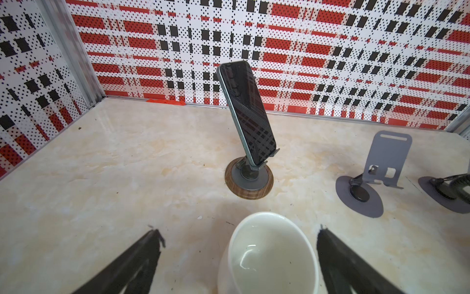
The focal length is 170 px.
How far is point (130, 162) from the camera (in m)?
0.32
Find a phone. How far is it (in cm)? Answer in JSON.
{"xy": [235, 77], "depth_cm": 23.8}
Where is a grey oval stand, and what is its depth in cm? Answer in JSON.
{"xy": [358, 195], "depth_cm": 31.2}
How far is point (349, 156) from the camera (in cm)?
40.1
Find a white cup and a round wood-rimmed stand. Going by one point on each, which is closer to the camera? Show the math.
White cup: at (266, 274), depth ≈ 20.7 cm
Round wood-rimmed stand: at (250, 184), depth ≈ 29.6 cm
Depths: 20.7 < 29.6
Answer: white cup
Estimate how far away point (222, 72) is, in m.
0.22
